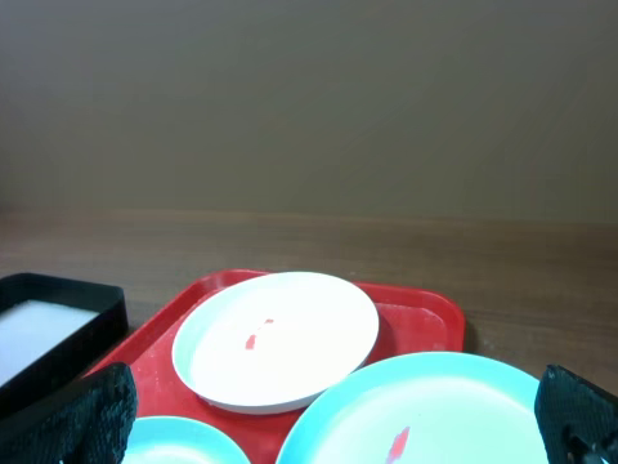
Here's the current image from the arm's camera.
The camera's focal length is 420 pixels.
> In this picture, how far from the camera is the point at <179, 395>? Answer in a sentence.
It's 13.8 inches away.
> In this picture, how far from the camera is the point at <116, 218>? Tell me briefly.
Roughly 29.9 inches.
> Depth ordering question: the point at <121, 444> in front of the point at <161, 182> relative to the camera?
yep
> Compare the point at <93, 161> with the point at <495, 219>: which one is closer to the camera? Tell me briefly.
Looks like the point at <495, 219>.
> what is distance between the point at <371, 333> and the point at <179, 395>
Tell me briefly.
Roughly 6.6 inches.
